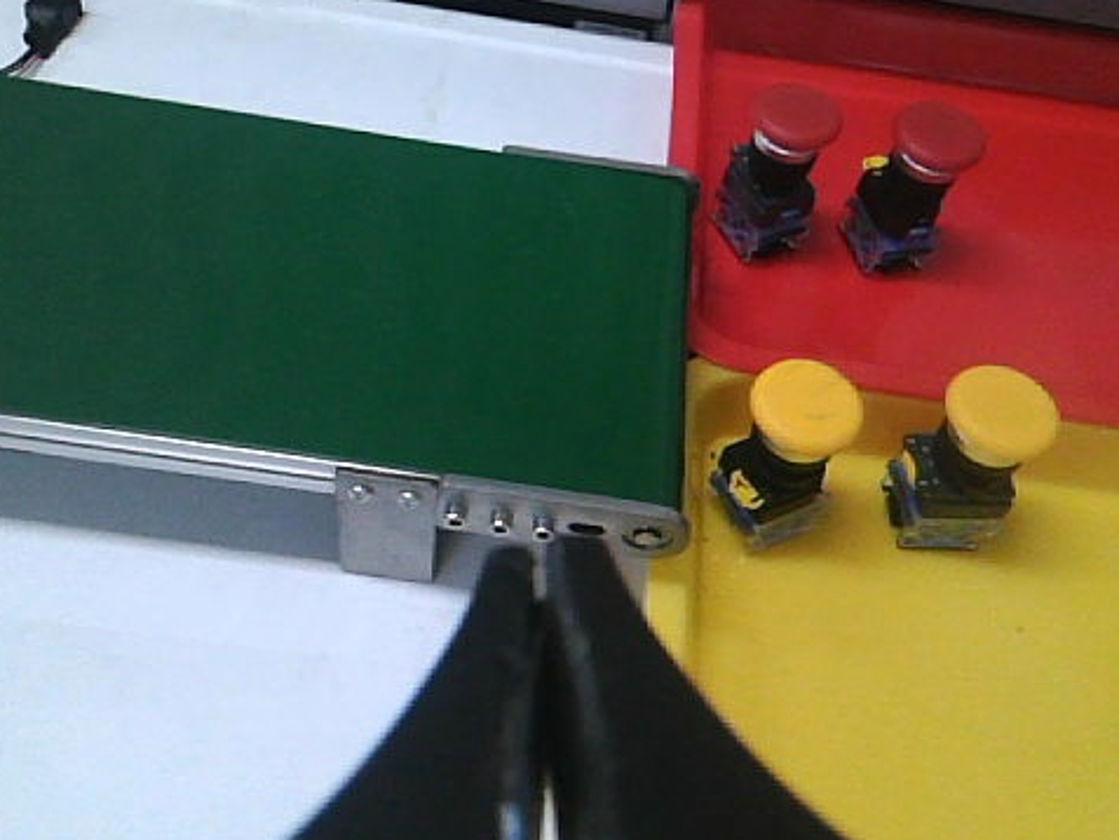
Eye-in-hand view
Would a ruler show the yellow button at (805, 402) as wider than 6 centimetres?
[A] No
[B] Yes
A

Would a ruler show the red button at (798, 116) as wider than 2 centimetres?
[A] Yes
[B] No
A

